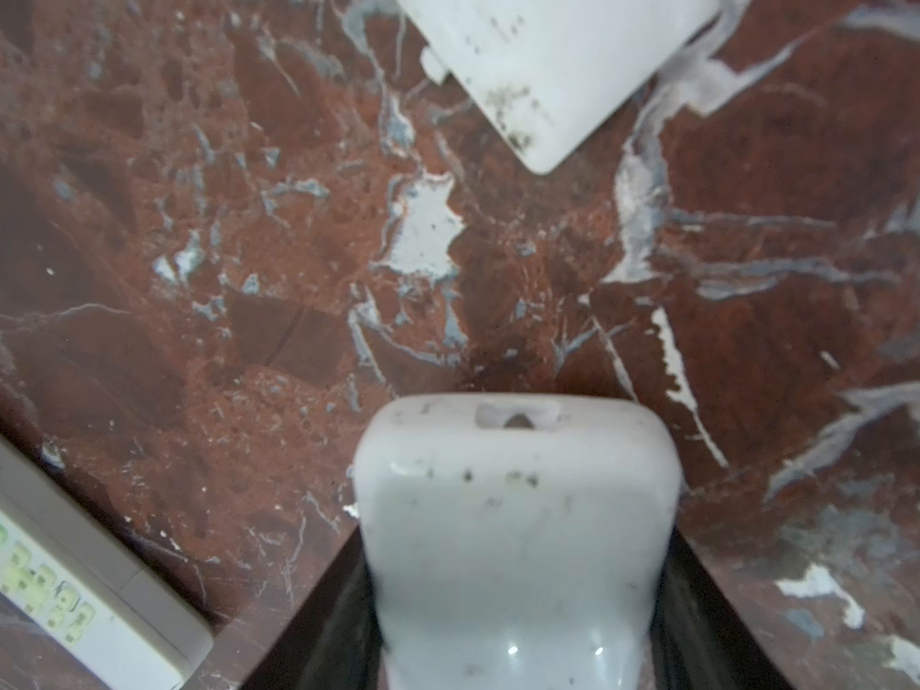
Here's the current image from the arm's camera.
Q1. Operator check: the white remote near <7, 496> left or right of TCP?
A1. Going by the photo, left.

Q2. How far should I advance the hand so its fingertips are level with the white remote near <7, 496>?
A2. 1.7 in from the fingertips.

